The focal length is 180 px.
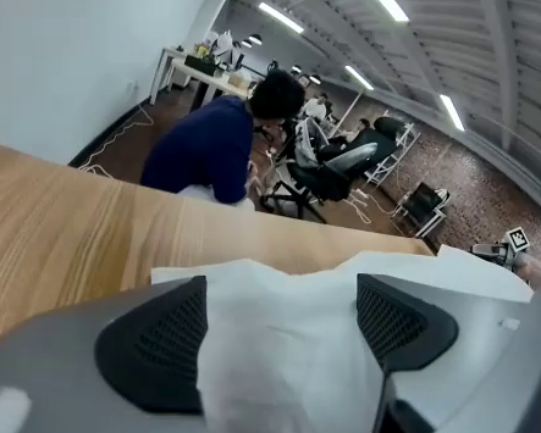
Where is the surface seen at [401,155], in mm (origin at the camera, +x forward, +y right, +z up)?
(4219, 3637, 1620)

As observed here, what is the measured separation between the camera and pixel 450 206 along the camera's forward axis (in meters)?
3.176

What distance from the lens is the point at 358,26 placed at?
7.958ft

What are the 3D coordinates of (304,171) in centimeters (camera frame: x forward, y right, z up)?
(138.5, 26.6, 35.1)

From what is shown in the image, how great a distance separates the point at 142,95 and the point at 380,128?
2.575 m

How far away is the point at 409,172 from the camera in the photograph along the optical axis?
4044 mm

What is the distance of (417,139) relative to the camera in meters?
3.908

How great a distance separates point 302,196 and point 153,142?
60.46 inches

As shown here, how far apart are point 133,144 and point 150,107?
98.1 cm

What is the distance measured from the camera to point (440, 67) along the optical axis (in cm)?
192.5

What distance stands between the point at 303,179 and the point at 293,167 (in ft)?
0.415

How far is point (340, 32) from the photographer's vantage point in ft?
8.933

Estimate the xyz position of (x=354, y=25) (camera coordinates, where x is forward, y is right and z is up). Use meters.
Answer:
(2.461, 1.786, 4.114)

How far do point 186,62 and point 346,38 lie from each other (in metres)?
4.163

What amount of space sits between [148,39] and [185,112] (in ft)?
4.049

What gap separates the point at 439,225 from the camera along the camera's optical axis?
334.6cm

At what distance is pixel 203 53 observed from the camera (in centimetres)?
190.4

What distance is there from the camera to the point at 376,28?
84.27 inches
